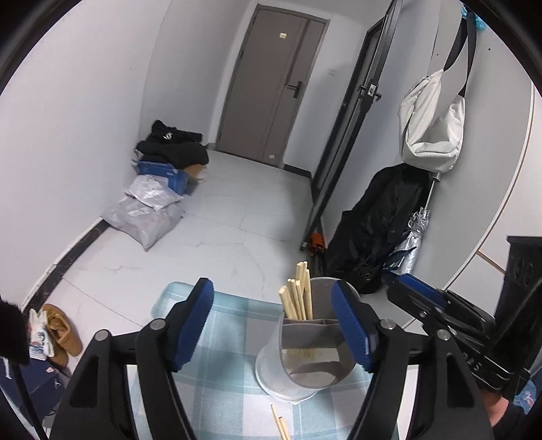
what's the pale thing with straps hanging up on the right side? it's a white fabric bag.
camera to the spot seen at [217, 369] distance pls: 25.9 cm
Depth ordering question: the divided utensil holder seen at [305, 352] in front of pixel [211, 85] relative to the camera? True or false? true
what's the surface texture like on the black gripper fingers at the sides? bumpy, with rounded knobs
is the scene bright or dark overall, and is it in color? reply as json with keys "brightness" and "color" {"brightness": "bright", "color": true}
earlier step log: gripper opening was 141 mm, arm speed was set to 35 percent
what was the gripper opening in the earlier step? the gripper opening was 141 mm.
